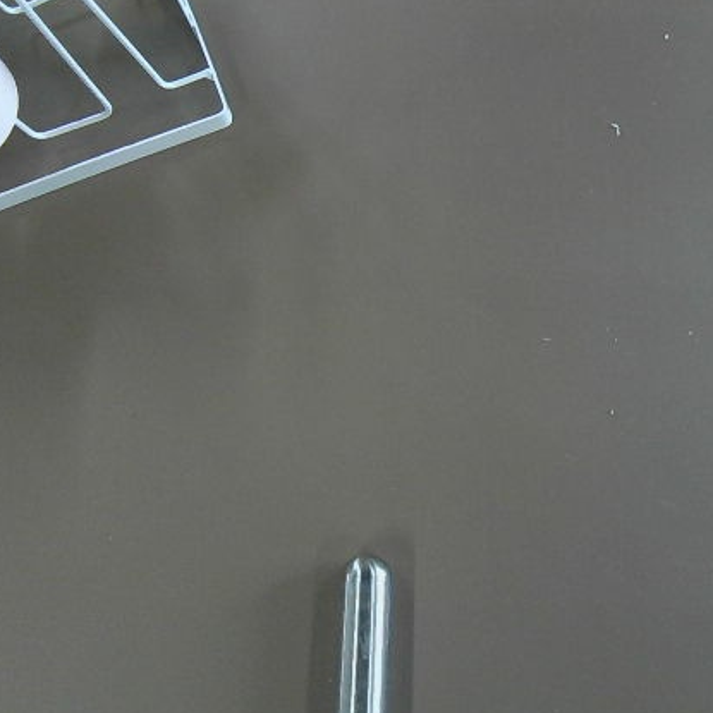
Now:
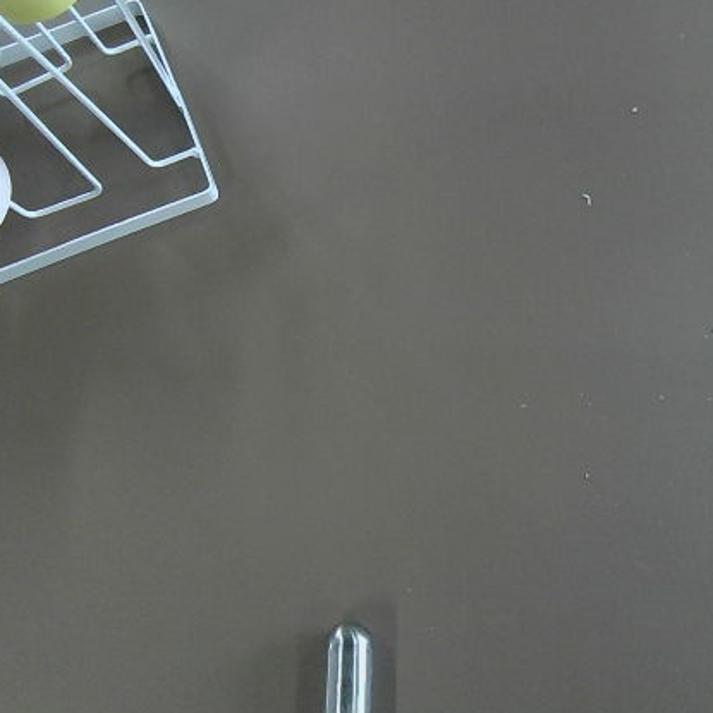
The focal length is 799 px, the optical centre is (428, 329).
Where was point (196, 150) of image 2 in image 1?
[210, 71]
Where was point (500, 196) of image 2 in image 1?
[525, 124]
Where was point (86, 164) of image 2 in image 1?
[97, 83]
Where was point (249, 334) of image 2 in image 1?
[264, 262]
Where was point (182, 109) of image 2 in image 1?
[195, 29]
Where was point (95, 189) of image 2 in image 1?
[105, 110]
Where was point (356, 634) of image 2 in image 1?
[374, 566]
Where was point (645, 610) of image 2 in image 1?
[669, 549]
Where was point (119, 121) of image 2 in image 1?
[129, 41]
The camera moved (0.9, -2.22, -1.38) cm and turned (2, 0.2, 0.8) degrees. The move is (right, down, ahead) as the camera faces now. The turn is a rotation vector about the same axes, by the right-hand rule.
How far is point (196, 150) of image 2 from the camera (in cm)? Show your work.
Same point in image 1: (210, 71)
Lens distortion: small
Corrected for the turn = (210, 71) rotated by (-2, -0.2, -0.8) degrees = (206, 104)
Parallax in y = 104 - 150 = -46 px
Pixels from centre = 104 - 329 = -225 px
Depth = (focal length · move down - pixels from centre · move ahead) / parallax = (799 · (-2.22) - (-225) · (-1.38)) / (-46) = (-1773.78 - 310.5) / (-46) = -2084.28 / (-46) = 45.3 cm
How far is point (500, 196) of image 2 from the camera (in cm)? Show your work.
Same point in image 1: (525, 124)
Lens distortion: small
Corrected for the turn = (525, 124) rotated by (-2, -0.2, -0.8) degrees = (519, 152)
Parallax in y = 152 - 196 = -44 px
Pixels from centre = 152 - 329 = -177 px
Depth = (focal length · move down - pixels from centre · move ahead) / parallax = (799 · (-2.22) - (-177) · (-1.38)) / (-44) = (-1773.78 - 244.26) / (-44) = -2018.04 / (-44) = 45.9 cm
